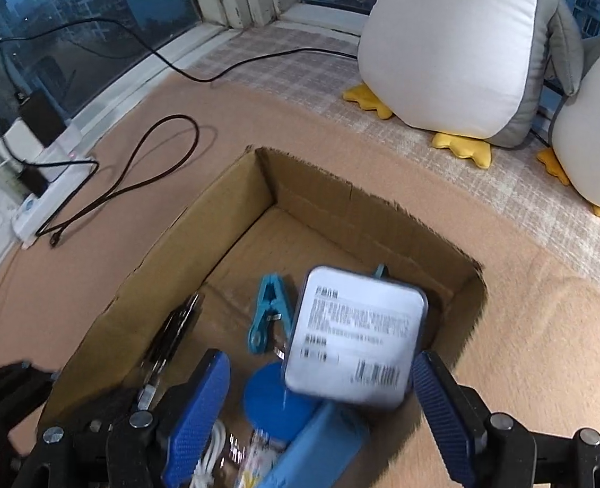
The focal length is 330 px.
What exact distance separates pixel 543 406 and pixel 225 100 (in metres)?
0.419

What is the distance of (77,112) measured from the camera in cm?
36.4

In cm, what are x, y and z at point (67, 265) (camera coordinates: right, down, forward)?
(-24.2, 1.7, 27.7)

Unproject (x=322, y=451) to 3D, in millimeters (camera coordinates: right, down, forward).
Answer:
(11, 115, 156)

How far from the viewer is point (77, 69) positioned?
33.3 centimetres

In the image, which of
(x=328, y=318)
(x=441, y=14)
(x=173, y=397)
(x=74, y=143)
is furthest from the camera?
(x=74, y=143)

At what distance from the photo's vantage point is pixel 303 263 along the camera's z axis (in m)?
0.230

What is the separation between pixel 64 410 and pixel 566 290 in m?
0.382

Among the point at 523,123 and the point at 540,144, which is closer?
the point at 523,123

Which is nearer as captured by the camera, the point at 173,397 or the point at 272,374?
the point at 173,397

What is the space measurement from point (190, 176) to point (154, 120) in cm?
13.1

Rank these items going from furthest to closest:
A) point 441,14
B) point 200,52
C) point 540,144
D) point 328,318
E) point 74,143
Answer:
point 200,52 > point 74,143 > point 540,144 > point 441,14 > point 328,318

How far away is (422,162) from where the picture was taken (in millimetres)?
268

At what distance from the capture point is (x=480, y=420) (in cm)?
6.6

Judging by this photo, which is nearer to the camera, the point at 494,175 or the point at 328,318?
the point at 328,318

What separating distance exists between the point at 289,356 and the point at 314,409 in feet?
0.126

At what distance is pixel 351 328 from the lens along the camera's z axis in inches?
6.45

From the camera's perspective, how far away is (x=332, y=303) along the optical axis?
0.168 meters

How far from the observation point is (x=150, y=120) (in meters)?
0.358

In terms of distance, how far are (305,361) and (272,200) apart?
135 millimetres

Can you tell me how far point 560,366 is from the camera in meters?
0.168

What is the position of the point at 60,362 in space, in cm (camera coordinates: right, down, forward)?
(-22.5, 10.3, 22.9)

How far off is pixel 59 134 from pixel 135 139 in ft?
0.339
